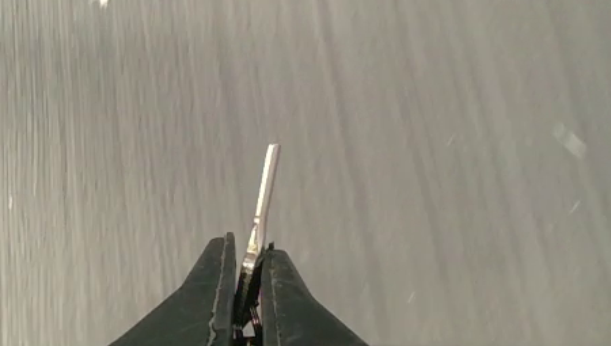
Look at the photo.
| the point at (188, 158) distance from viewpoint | 31.4 centimetres |
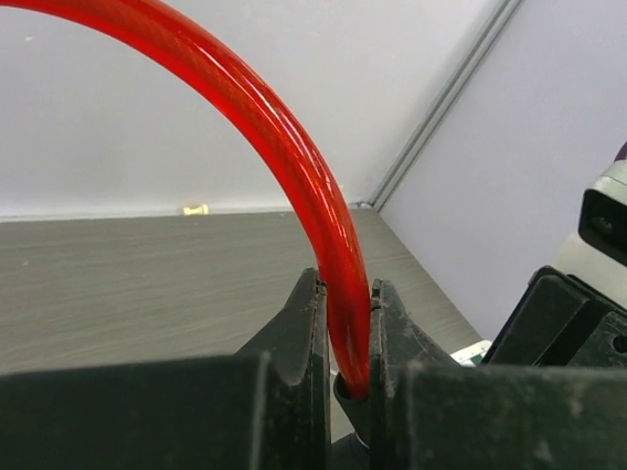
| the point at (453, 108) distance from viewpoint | 95.7 centimetres |
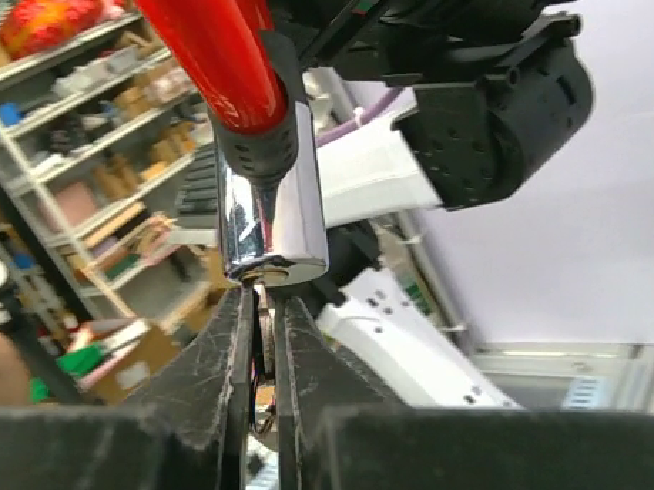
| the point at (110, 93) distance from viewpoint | 368.6 centimetres |
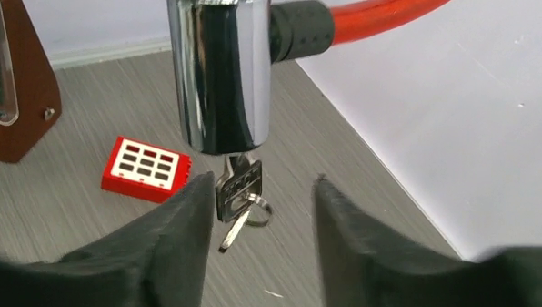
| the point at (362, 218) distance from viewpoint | 10.1 centimetres |
